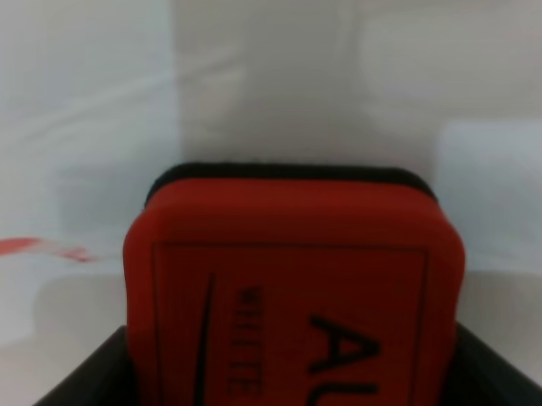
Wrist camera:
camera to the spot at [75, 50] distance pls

0.095 m

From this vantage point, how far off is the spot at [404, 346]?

0.096 m

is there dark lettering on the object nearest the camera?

Yes, there are dark letters printed on it.

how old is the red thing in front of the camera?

can't tell from the photo

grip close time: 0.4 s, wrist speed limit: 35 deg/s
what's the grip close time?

0.4 s

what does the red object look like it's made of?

It looks like plastic, though the blur makes it hard to be certain.

